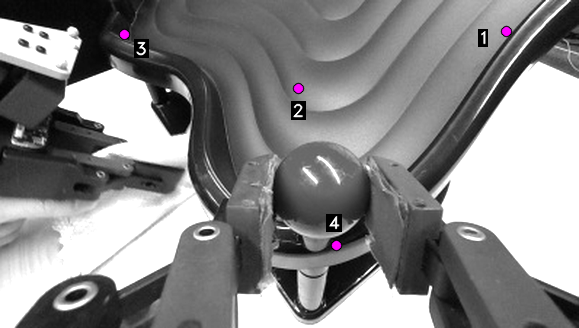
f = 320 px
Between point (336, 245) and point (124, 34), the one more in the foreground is point (336, 245).
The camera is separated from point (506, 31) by 13.3 centimetres.
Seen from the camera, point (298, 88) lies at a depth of 17.1 centimetres.
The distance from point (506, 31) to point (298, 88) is 9.7 centimetres.
